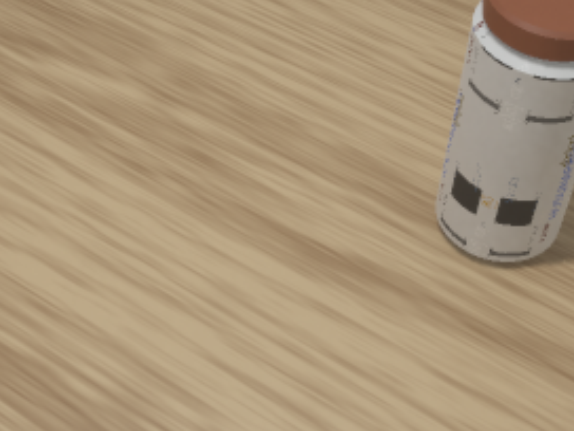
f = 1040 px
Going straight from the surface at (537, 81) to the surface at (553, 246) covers 5.0in.
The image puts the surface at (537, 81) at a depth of 16.3in.
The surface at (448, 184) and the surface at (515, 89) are 3.2in apart.
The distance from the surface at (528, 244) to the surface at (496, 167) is 2.2in.
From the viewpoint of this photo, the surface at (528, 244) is 19.4in away.
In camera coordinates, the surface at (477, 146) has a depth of 18.0in.
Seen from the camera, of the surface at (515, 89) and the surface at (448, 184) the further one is the surface at (448, 184).
